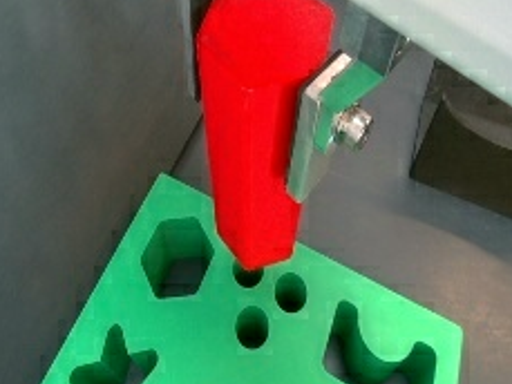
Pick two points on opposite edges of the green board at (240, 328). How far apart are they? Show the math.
True size ≈ 25.2 cm
Endpoints: (72, 328), (459, 328)
Size in the image = 459 - 72 = 387 px
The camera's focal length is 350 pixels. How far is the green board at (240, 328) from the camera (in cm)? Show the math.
Depth = focal length · true size / size in the image = 350 · 25.2 / 387 = 22.8 cm
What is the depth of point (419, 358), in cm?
22.7
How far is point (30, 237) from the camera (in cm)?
26.1
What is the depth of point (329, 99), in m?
0.100
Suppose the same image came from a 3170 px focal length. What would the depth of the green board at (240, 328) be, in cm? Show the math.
Depth = focal length · true size / size in the image = 3170 · 25.2 / 387 = 206.4 cm
